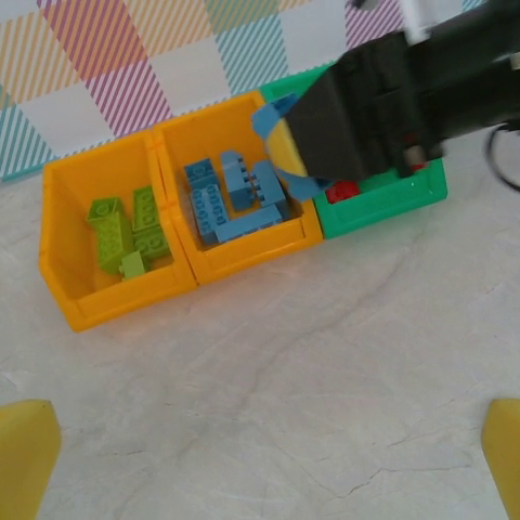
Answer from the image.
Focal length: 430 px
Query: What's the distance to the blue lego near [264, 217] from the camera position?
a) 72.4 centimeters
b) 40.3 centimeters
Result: b
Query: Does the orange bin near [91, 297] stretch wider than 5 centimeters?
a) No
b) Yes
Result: b
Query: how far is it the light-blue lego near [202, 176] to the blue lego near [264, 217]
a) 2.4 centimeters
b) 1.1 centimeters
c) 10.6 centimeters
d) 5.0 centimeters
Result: c
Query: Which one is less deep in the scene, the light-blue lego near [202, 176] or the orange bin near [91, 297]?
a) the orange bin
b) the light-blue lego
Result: a
